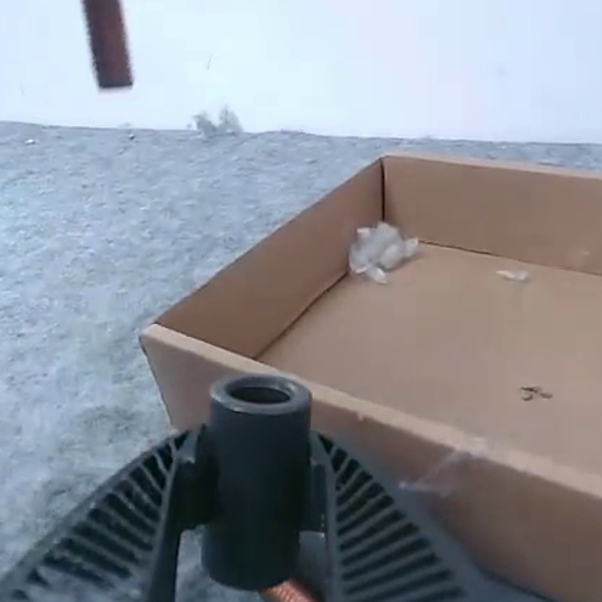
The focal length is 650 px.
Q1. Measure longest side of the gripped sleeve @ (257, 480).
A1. 1.5 inches.

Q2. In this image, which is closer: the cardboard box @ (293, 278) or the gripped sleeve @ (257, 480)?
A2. The gripped sleeve.

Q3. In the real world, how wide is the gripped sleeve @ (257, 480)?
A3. 0.7 inches.

